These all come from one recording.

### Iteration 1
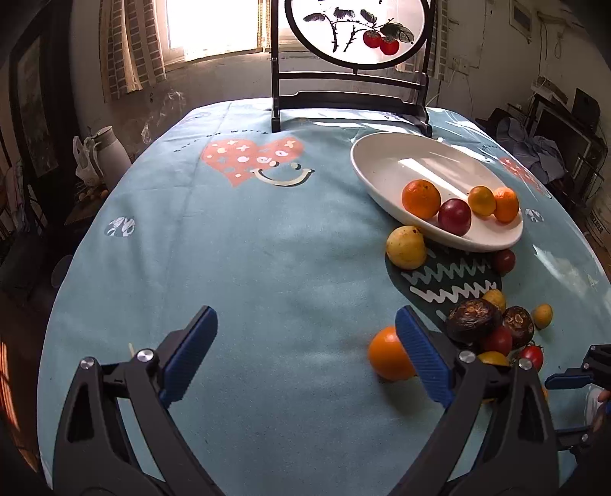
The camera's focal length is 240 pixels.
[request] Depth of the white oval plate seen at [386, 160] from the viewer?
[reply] 31.9cm.
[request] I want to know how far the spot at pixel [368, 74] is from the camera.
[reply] 88.8cm.
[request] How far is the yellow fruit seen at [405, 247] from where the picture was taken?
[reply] 18.5cm.

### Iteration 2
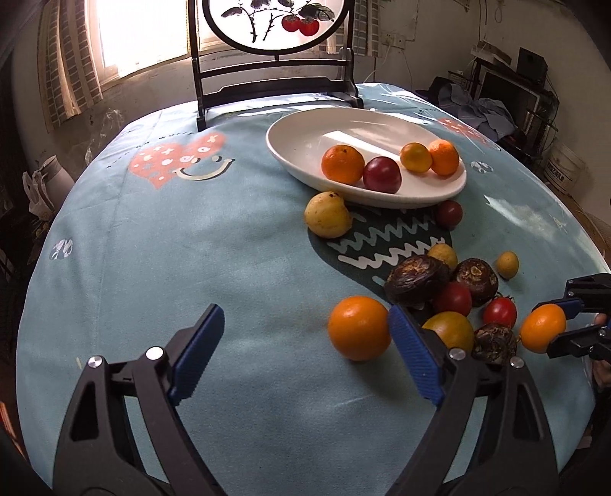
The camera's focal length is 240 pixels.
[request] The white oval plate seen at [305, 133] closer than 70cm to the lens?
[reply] Yes.
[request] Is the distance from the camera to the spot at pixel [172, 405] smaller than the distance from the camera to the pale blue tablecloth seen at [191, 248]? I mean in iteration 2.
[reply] Yes.
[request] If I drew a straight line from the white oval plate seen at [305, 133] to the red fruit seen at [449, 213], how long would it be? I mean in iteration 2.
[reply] 22.5cm.
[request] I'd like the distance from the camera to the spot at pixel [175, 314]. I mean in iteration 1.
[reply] 16.0cm.
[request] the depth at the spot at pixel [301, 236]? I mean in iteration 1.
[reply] 22.0cm.
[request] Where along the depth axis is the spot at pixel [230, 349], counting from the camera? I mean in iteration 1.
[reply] 14.8cm.
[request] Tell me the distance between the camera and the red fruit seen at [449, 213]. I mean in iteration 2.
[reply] 19.8cm.
